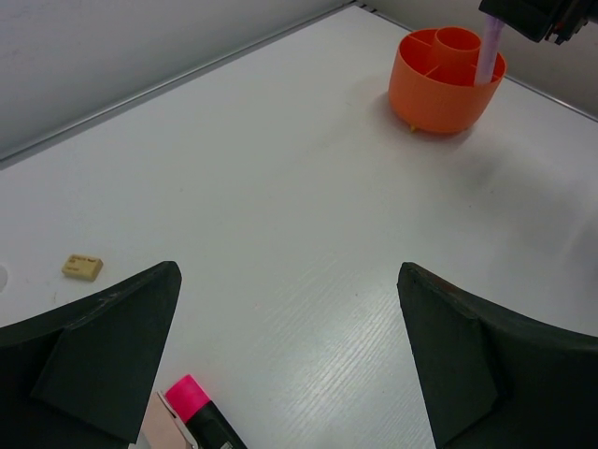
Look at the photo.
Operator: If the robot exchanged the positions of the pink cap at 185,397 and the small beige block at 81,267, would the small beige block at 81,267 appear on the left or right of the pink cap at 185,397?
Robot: right
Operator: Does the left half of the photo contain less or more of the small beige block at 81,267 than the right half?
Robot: more
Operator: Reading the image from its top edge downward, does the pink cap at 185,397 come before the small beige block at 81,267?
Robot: no
